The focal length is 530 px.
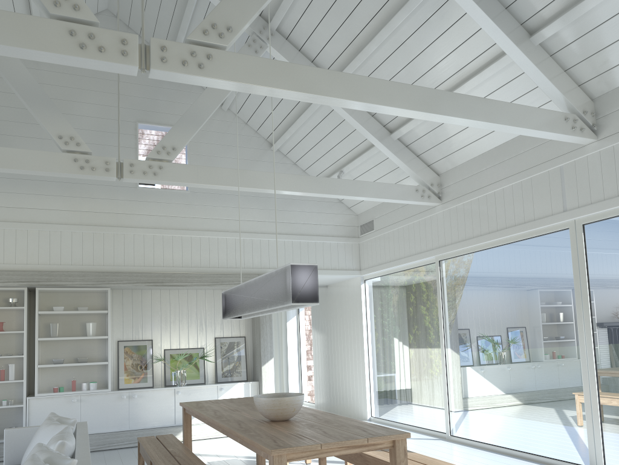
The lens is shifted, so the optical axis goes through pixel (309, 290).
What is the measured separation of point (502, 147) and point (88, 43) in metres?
4.49

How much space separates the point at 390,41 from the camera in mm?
5615

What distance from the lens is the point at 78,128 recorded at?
24.7 feet

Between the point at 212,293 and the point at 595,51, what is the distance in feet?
19.4

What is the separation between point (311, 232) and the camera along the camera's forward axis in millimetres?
8783

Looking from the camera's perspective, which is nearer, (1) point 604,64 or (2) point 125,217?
(1) point 604,64

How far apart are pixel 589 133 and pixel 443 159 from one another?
2.09 meters

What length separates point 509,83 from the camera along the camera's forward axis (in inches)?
208

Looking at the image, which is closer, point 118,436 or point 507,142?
point 507,142

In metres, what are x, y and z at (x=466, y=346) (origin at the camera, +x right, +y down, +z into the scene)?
(1.95, 0.69, 6.63)

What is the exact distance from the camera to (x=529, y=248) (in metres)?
5.69

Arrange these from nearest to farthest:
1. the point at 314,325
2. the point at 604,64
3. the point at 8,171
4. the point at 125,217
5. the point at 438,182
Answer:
the point at 604,64
the point at 8,171
the point at 438,182
the point at 125,217
the point at 314,325

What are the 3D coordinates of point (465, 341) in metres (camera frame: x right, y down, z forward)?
(1.95, 0.63, 6.64)

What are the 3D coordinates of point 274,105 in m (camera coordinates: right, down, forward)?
(-0.50, -2.68, 7.69)

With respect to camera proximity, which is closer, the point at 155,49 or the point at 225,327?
the point at 155,49

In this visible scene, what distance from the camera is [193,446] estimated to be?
23.6ft

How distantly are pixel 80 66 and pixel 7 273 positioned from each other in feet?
14.9

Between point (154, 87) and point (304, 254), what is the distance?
3407mm

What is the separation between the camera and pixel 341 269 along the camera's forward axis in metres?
8.94

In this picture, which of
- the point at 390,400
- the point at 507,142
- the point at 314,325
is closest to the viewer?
the point at 507,142

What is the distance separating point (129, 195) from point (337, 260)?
3427 mm

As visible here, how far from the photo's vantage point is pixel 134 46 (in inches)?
131

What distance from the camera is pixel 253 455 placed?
255 inches
